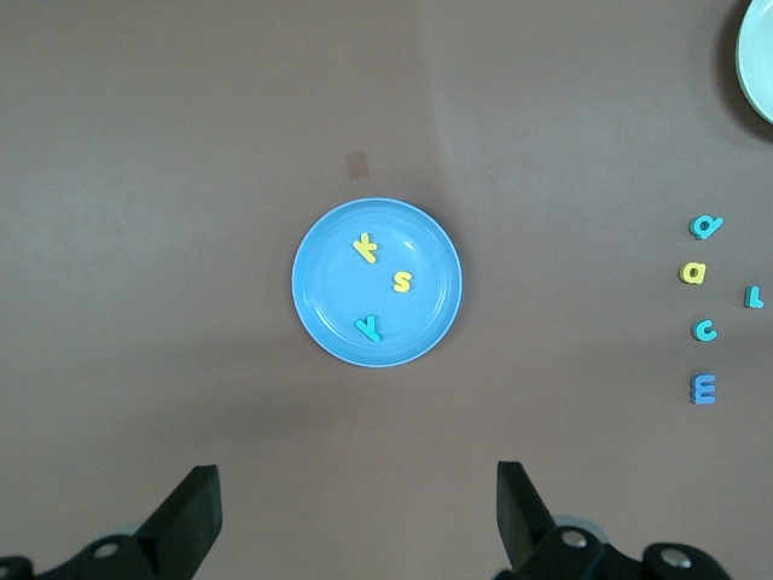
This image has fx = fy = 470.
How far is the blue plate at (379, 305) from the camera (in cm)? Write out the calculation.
Actual size ≈ 19.7 cm
Edges: (292, 282), (461, 282)
Size in pixels = 461 − 292 = 169 px
Depth = focal length × actual size / size in pixels = 470 × 19.7 / 169 = 54.8 cm
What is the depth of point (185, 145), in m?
0.553
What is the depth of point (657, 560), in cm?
9.5
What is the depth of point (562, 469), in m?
0.586
